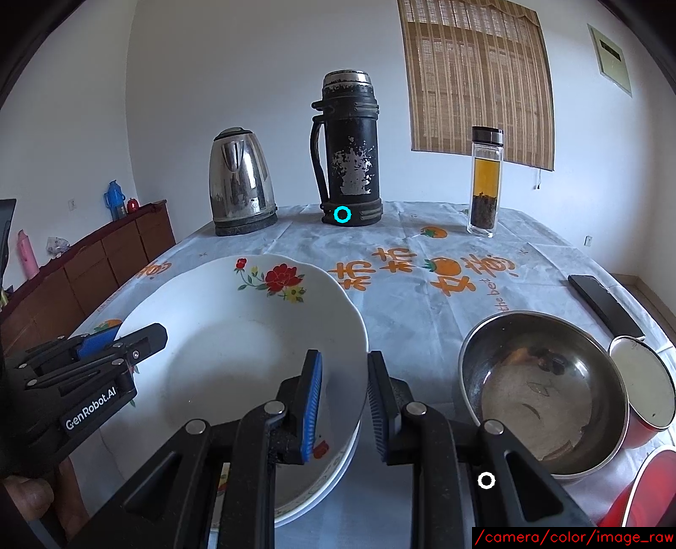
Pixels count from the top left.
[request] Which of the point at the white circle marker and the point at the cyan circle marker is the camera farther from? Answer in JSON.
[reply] {"result": "point at the cyan circle marker"}
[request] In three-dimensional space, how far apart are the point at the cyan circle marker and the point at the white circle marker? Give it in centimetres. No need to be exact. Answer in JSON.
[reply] {"result_cm": 51}
